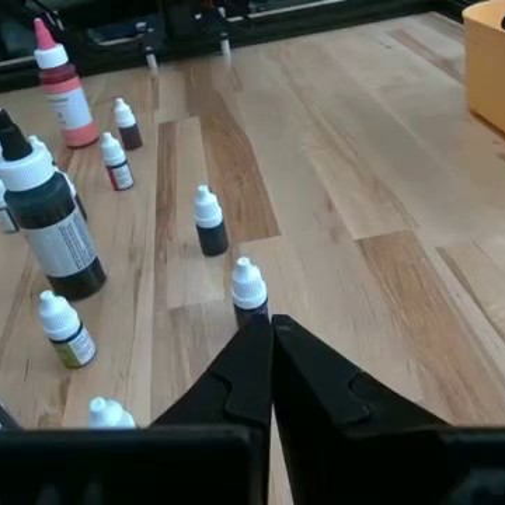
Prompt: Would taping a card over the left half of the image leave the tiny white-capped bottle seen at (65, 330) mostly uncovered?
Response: No

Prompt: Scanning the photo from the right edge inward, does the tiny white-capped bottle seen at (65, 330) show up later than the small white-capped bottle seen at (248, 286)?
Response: Yes

